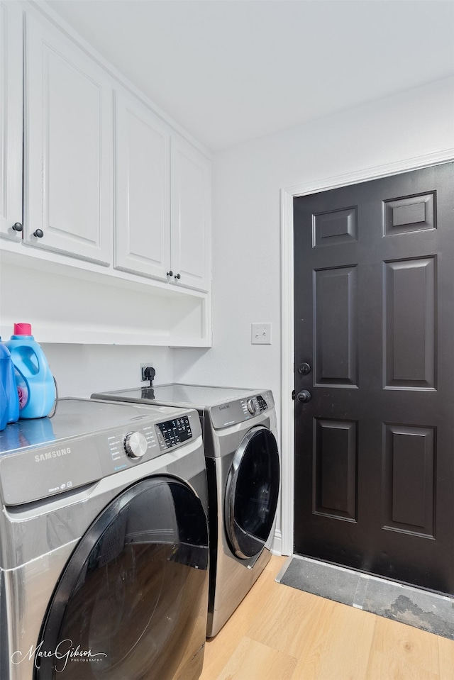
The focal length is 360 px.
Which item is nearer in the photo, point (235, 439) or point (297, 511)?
point (235, 439)

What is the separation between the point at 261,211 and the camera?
2.12 metres

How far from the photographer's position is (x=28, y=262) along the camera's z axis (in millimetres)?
1358

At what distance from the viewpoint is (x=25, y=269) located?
1522mm

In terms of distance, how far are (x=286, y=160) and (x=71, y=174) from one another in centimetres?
123

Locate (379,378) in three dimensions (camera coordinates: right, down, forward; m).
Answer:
(0.77, 0.19, 1.81)

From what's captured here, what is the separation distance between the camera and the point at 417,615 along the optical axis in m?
1.54

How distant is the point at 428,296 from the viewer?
1.71 meters

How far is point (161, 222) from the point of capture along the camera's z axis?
6.03 feet

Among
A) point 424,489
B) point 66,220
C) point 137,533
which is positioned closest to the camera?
point 137,533

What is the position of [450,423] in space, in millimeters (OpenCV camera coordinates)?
(1040, 390, 1666)

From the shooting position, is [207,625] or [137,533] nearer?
[137,533]

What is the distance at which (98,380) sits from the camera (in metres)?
1.85

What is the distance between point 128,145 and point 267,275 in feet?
3.19

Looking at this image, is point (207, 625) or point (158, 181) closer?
point (207, 625)

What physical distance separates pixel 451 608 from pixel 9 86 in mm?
2662

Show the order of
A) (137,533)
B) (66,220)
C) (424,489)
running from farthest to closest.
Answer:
(424,489), (66,220), (137,533)

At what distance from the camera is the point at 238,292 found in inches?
86.2

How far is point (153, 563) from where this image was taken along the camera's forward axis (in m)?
0.95

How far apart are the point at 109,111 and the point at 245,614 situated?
2.27 m

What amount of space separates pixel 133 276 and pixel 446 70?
5.63 ft

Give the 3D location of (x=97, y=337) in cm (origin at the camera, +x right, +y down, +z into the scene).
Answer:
(-57, -1, 158)

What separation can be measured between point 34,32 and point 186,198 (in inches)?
37.4
